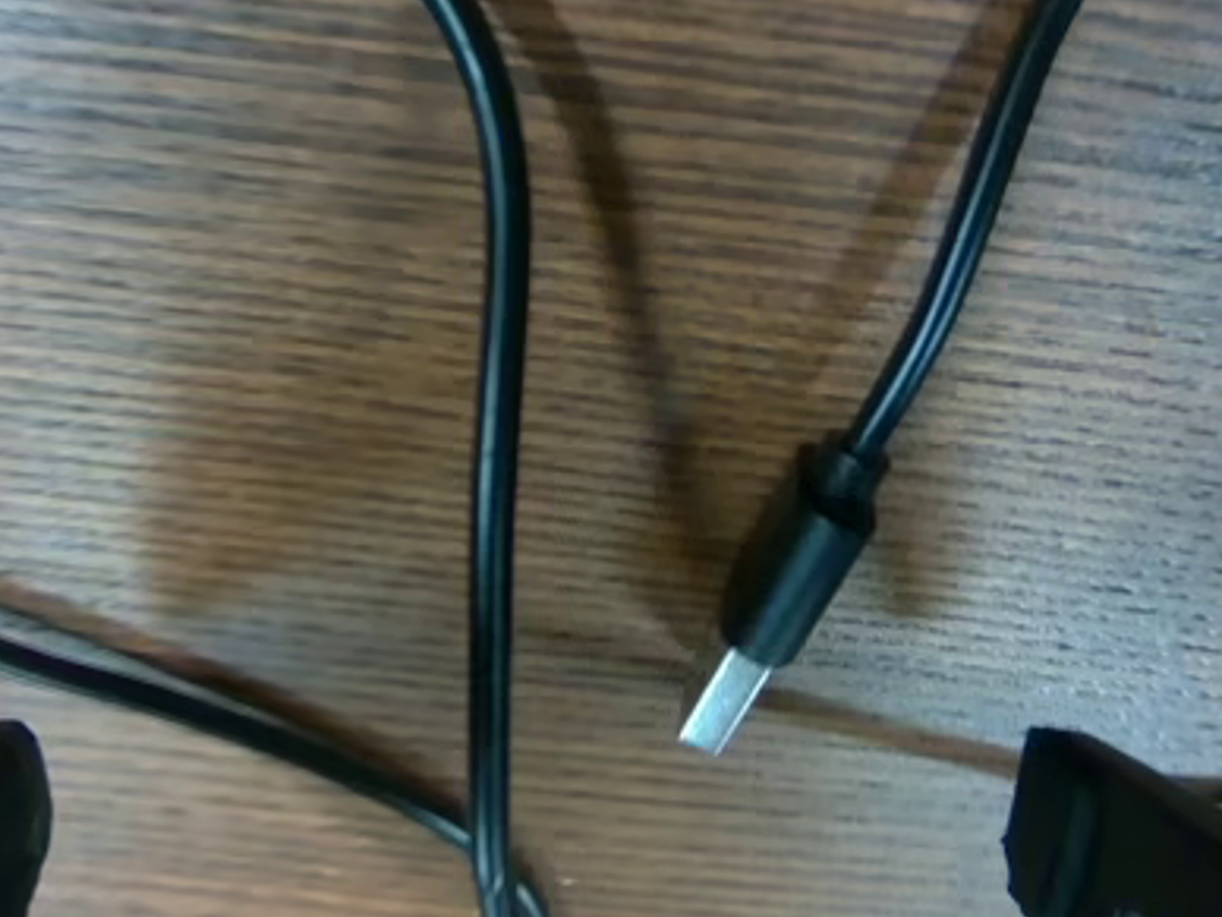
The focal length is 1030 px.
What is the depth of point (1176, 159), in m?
0.085
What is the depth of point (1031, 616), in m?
0.106
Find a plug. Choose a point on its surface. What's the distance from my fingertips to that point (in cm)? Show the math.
Where the fingertips would meet: pixel (542, 779), depth ≈ 9.5 cm
Plug: pixel (810, 537), depth ≈ 9.0 cm
Forward = object depth - fingertip depth = 9.0 - 9.5 = -0.5 cm
Right of the fingertips ≈ 2.4 cm
Down from the fingertips ≈ -2.3 cm
Distance = √(forward² + right² + down²) = √((-0.5)² + 2.4² + (-2.3)²) = 3.4 cm
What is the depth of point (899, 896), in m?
0.126
